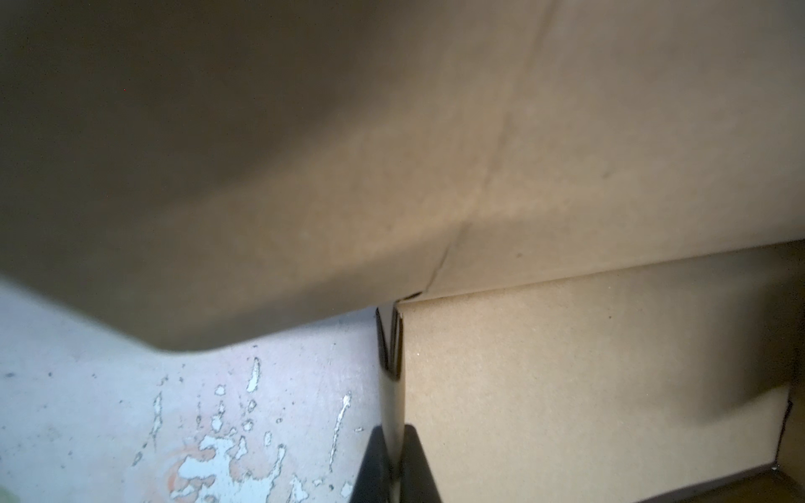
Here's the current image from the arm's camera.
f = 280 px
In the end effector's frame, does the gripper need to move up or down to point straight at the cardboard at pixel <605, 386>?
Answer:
Move the gripper down.
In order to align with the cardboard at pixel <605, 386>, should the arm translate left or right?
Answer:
Right, judging by the image.
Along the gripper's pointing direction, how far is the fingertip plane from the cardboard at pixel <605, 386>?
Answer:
4.8 centimetres forward.
